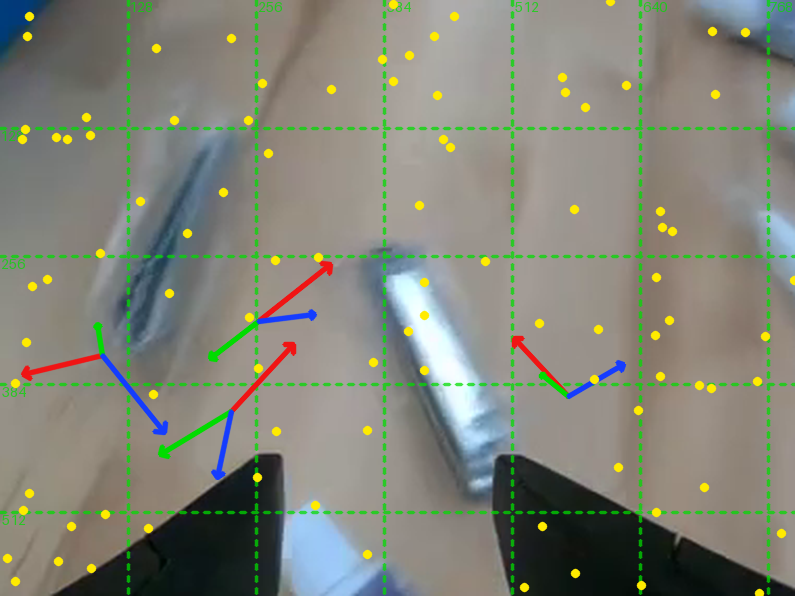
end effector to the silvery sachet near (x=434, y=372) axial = 77 mm
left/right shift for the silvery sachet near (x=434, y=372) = right by 18 mm
